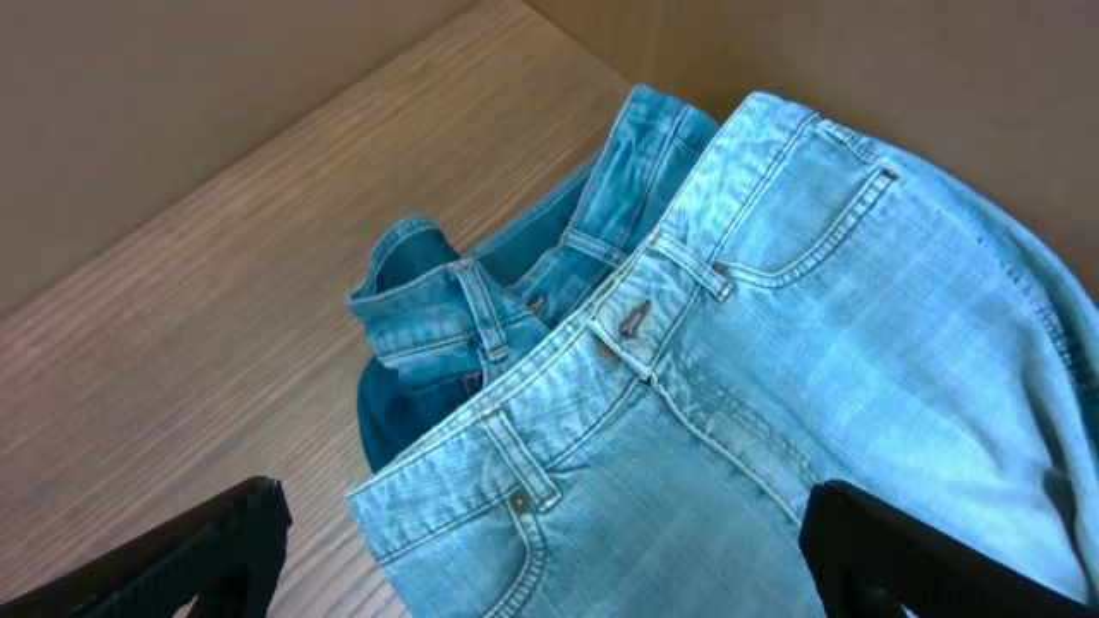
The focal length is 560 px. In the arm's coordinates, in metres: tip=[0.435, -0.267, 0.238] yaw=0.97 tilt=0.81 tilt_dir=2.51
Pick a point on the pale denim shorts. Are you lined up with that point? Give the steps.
Pale denim shorts: pixel (809, 344)
Going straight down, the gripper lands at: (536, 521)
Error right in the image ≈ 0.140 m
Error up in the image ≈ 0.085 m
Image right, in the arm's axes = (cos(yaw), sin(yaw)) = (cos(0.97), sin(0.97)) = (0.565, 0.825)
Image up, in the arm's axes = (-sin(yaw), cos(yaw)) = (-0.825, 0.565)
Move = error right × image right + error up × image up = 0.140 × (0.565, 0.825) + 0.085 × (-0.825, 0.565) = (0.009, 0.164) m
Target = tip + move = (0.435, -0.267) + (0.009, 0.164) = (0.444, -0.103) m
Length of the move = √(0.009² + 0.164²) = 0.164 m
Lined up (within 0.02 m)? 0.164 ≥ 0.02, so no
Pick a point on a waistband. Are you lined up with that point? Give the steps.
Waistband: pixel (636, 325)
Going straight down, the gripper lands at: (536, 521)
Error right in the image ≈ 0.048 m
Error up in the image ≈ 0.090 m
Image right, in the arm's axes = (cos(yaw), sin(yaw)) = (cos(0.97), sin(0.97)) = (0.565, 0.825)
Image up, in the arm's axes = (-sin(yaw), cos(yaw)) = (-0.825, 0.565)
Move = error right × image right + error up × image up = 0.048 × (0.565, 0.825) + 0.090 × (-0.825, 0.565) = (-0.047, 0.090) m
Target = tip + move = (0.435, -0.267) + (-0.047, 0.090) = (0.388, -0.177) m
Length of the move = √((-0.047)² + 0.090²) = 0.102 m
Lined up (within 0.02 m)? 0.102 ≥ 0.02, so no
